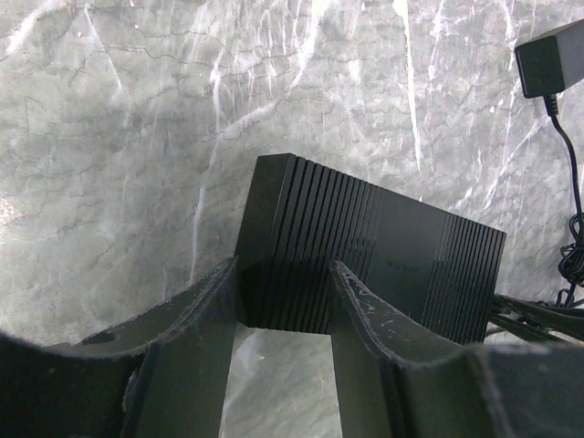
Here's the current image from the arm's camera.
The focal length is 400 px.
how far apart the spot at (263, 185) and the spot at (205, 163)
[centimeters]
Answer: 2.4 centimeters
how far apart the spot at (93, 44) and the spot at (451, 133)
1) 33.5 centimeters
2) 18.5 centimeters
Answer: 2
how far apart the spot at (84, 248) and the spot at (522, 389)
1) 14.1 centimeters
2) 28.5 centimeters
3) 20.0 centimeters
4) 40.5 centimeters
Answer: 1
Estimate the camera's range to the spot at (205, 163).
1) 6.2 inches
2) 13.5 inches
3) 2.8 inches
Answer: 1
